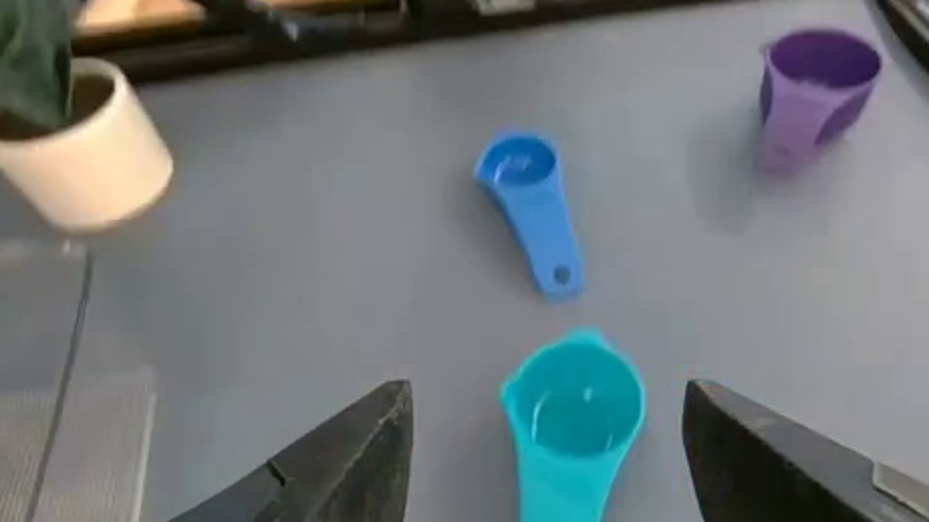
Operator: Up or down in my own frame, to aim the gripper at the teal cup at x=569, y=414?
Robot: down
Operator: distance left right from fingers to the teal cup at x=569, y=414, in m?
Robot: right 0.024
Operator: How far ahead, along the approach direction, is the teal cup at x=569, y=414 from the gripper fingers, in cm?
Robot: 21.0
